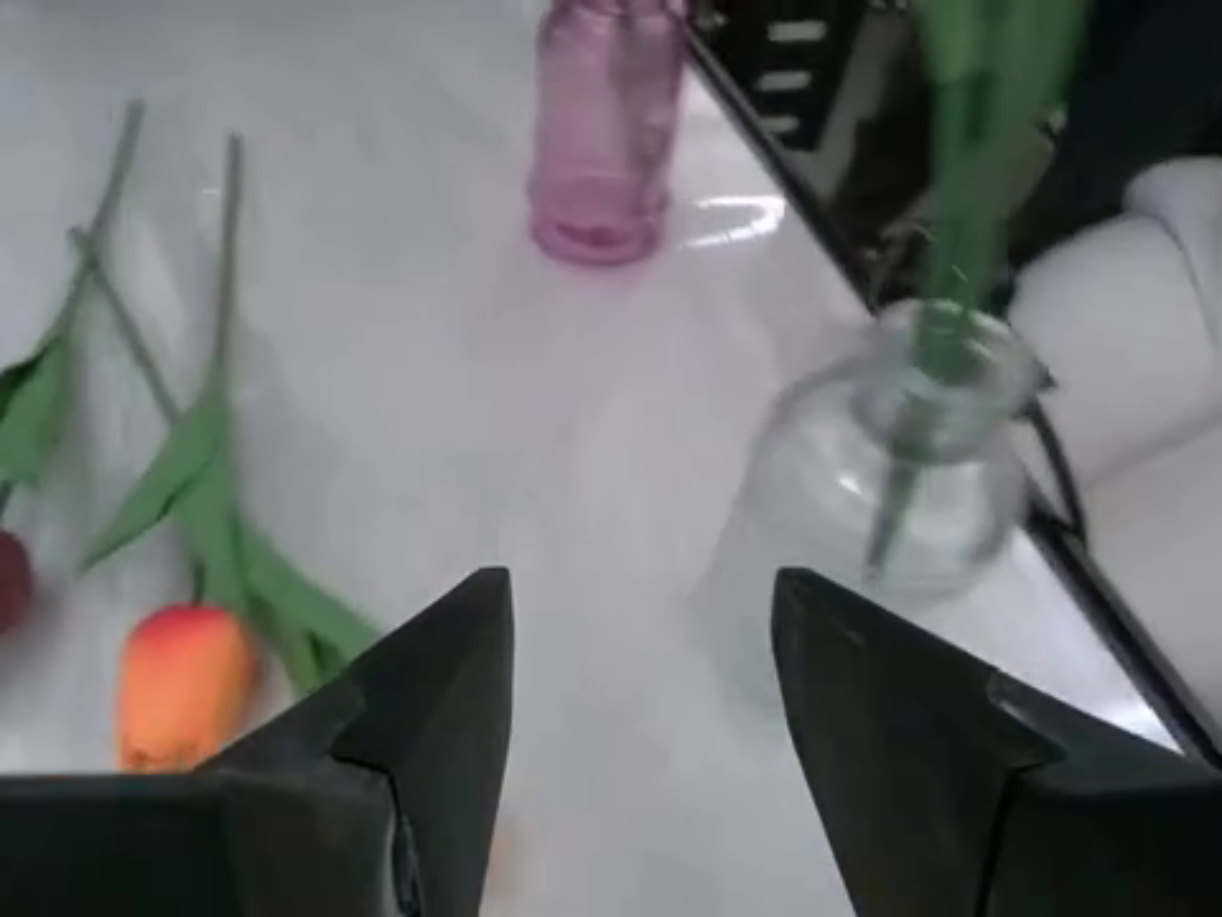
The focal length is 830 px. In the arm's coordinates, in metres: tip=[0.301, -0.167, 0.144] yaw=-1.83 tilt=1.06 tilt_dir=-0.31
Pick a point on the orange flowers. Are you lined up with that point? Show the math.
Orange flowers: pixel (184, 686)
Going straight down, the gripper lands at: (558, 890)
Offset right in the image ≈ -0.104 m
Offset up in the image ≈ 0.041 m
Image right, in the arm's axes = (cos(yaw), sin(yaw)) = (cos(-1.83), sin(-1.83)) = (-0.256, -0.967)
Image up, in the arm's axes = (-sin(yaw), cos(yaw)) = (0.967, -0.256)
Move = offset right × image right + offset up × image up = -0.104 × (-0.256, -0.967) + 0.041 × (0.967, -0.256) = (0.066, 0.090) m
Target = tip + move = (0.301, -0.167) + (0.066, 0.090) = (0.367, -0.077) m
Distance to move = √(0.066² + 0.090²) = 0.112 m
Lined up (within 0.02 m)? 0.112 ≥ 0.02, so no
